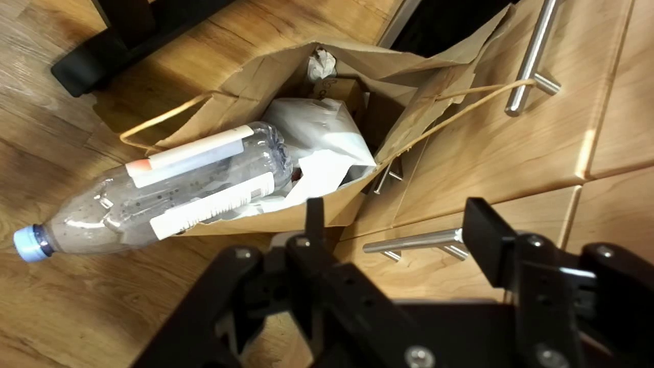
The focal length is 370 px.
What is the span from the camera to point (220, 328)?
90 millimetres

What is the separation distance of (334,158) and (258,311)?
0.317 m

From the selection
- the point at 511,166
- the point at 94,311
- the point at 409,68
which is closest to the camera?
the point at 511,166

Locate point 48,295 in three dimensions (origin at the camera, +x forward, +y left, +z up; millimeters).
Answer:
(729, 546, -215)

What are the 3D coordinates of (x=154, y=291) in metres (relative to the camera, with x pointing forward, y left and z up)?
(0.770, 0.359, -0.218)

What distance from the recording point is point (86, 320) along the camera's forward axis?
734 millimetres

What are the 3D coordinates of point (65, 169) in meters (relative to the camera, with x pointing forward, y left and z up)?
(0.782, 0.550, 0.031)

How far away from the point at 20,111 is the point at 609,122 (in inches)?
39.24

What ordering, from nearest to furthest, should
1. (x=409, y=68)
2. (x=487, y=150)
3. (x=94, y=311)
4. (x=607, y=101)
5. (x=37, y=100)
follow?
(x=607, y=101) < (x=487, y=150) < (x=409, y=68) < (x=94, y=311) < (x=37, y=100)

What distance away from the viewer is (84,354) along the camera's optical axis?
72.2cm

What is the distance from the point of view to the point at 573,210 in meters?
0.208

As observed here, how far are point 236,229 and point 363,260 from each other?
0.201 m

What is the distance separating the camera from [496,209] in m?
0.278

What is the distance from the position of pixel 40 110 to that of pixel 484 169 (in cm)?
89.4

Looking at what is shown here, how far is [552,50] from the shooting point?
314 millimetres

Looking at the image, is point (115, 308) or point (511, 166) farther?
point (115, 308)

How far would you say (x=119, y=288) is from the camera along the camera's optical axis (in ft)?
2.485

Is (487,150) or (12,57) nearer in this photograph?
(487,150)

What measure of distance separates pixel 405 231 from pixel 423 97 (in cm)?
15.3

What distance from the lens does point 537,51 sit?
0.912 ft

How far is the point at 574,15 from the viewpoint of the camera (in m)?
0.310

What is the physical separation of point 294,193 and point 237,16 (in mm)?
728

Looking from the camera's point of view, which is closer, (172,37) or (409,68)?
(409,68)
